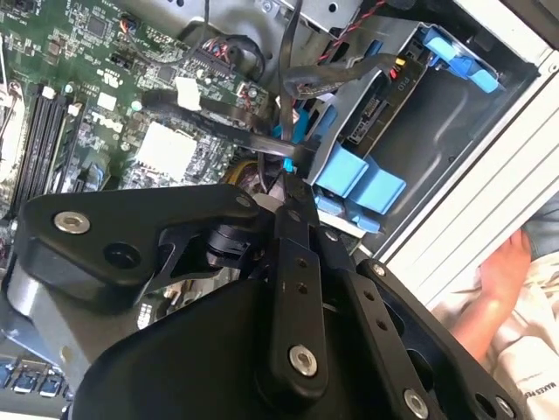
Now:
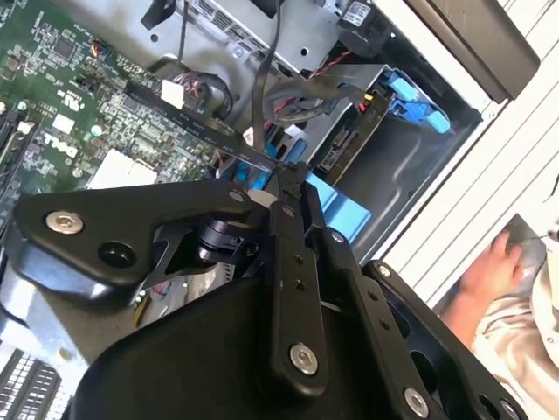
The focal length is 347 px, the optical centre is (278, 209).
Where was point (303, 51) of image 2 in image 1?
[331, 6]
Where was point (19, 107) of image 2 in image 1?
[66, 90]
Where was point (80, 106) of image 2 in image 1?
[119, 82]
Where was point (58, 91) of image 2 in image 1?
[98, 70]
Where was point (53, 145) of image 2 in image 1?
[101, 123]
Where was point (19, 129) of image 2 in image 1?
[69, 112]
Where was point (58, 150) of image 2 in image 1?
[105, 127]
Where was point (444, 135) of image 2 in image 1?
[492, 93]
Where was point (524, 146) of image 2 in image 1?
out of view
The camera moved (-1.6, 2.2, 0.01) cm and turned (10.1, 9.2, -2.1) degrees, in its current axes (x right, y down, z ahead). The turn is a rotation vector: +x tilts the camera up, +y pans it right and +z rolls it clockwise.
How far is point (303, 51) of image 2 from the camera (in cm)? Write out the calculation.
In image 1: (331, 6)
Lens distortion: small
With the camera's turn undone = (331, 6) rotated by (-10.1, -9.2, 2.1) degrees = (278, 84)
Shift in y = 84 - 51 = 33 px
Pixels from centre = 84 - 209 = -125 px
Depth = (focal length * move down - pixels from centre * move ahead) / shift = (347 * 2.2 - (-125) * 0.01) / 33 = (763.4 - (-1.25)) / 33 = 764.65 / 33 = 23.2 cm
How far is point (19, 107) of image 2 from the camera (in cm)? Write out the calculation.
In image 1: (66, 90)
Lens distortion: small
With the camera's turn undone = (66, 90) rotated by (-10.1, -9.2, 2.1) degrees = (-2, 136)
Shift in y = 136 - 107 = 29 px
Pixels from centre = 136 - 209 = -73 px
Depth = (focal length * move down - pixels from centre * move ahead) / shift = (347 * 2.2 - (-73) * 0.01) / 29 = (763.4 - (-0.73)) / 29 = 764.13 / 29 = 26.3 cm
